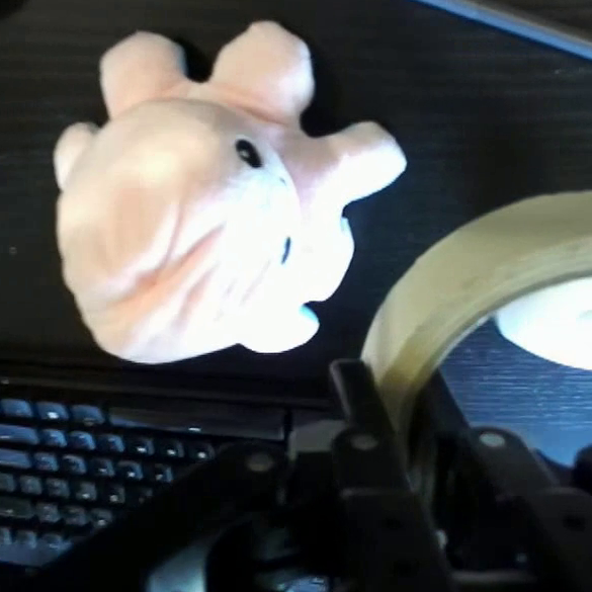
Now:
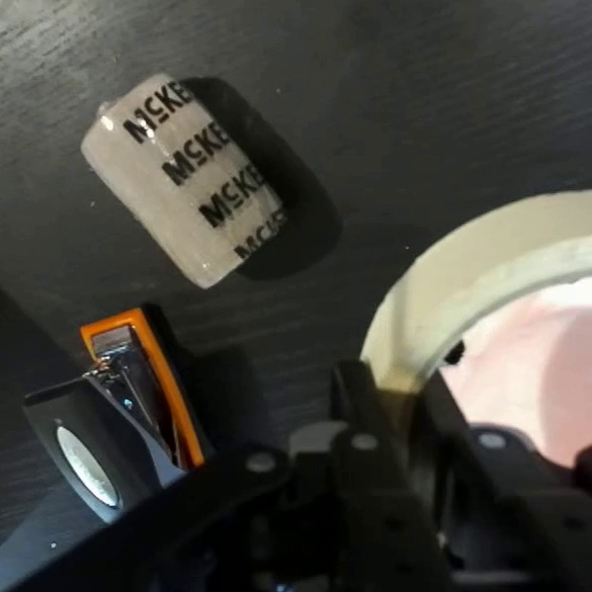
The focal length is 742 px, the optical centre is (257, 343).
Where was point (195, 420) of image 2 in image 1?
out of view
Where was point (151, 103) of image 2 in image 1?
out of view
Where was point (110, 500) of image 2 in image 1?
out of view
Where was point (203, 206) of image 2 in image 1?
out of view
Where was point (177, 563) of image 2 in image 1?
on the gripper
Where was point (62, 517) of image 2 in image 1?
out of view
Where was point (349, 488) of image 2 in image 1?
on the gripper
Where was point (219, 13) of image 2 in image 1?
out of view
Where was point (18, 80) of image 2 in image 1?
out of view
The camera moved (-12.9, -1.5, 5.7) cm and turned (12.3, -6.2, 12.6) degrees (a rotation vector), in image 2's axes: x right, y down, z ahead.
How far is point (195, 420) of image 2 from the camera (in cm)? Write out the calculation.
Match in image 1: out of view, so can't triangulate
Estimated depth ≈ 37.8 cm
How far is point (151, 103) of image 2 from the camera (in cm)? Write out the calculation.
Match in image 1: out of view, so can't triangulate
Estimated depth ≈ 29.2 cm
